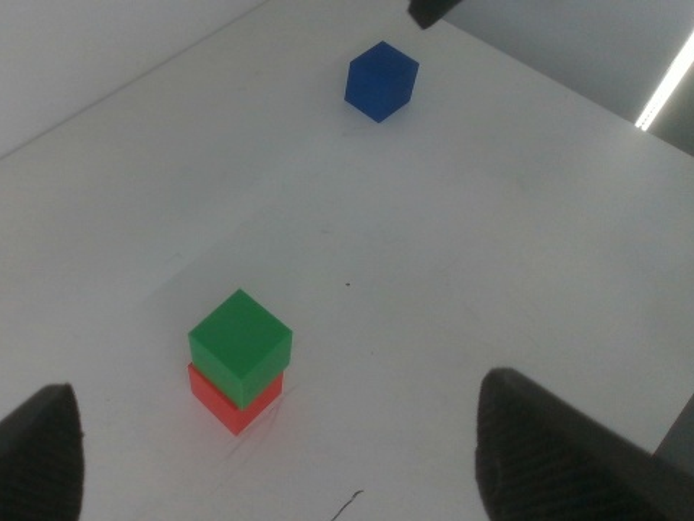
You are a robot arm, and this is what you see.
Q: How far does the hand have to reach forward to get level with the green cube at (242, 339)?
A: 28.9 cm
Q: Please say whether the green cube at (242, 339) lies to the right of the robot's hand.
A: no
